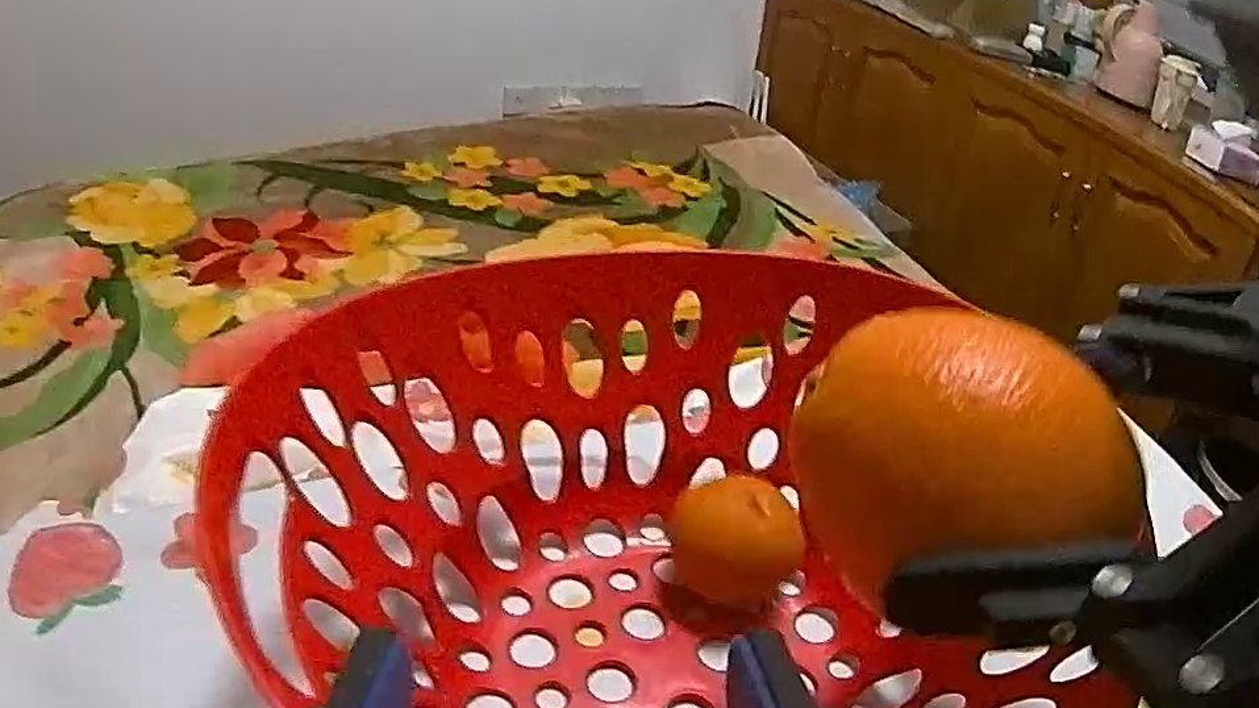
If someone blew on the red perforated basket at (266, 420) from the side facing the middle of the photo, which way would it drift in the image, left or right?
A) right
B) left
B
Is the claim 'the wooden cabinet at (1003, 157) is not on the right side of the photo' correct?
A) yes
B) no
B
